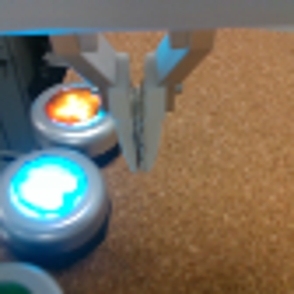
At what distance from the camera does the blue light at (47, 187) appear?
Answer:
216 millimetres
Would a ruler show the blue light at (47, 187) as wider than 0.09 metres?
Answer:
nope
